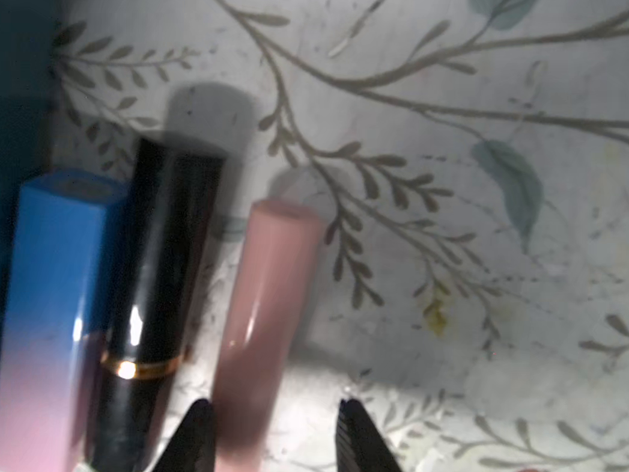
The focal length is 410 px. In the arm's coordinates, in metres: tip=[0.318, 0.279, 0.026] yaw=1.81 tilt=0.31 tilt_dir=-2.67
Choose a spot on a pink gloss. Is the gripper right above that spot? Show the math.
Pink gloss: pixel (265, 294)
Where the gripper would land: (288, 382)
Error right in the picture: about -0.004 m
Error up in the picture: about 0.031 m
Picture right, in the arm's axes = (cos(yaw), sin(yaw)) = (cos(1.81), sin(1.81)) = (-0.237, 0.972)
Picture up, in the arm's axes = (-sin(yaw), cos(yaw)) = (-0.972, -0.237)
Move = error right * picture right + error up * picture up = -0.004 * (-0.237, 0.972) + 0.031 * (-0.972, -0.237) = (-0.029, -0.011) m
New position = tip + move = (0.318, 0.279) + (-0.029, -0.011) = (0.289, 0.268) m
Distance to move = sqrt((-0.029)^2 + (-0.011)^2) = 0.031 m
Lined up (within 0.02 m)? 0.031 >= 0.02, so no
